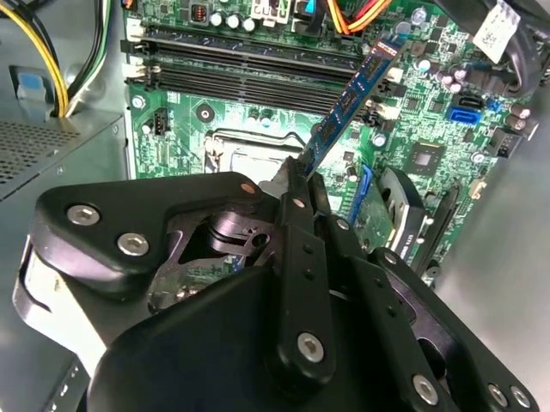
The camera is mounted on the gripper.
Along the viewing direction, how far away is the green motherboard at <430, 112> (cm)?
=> Its depth is about 21.0 cm.
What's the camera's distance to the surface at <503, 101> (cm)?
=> 20.2 cm or so.
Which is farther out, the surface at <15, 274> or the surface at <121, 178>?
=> It's the surface at <121, 178>.
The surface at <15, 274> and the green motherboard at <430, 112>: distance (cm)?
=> Approximately 23.8 cm.
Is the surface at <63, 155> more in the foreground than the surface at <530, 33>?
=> No
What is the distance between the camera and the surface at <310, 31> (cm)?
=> Close to 16.8 cm.
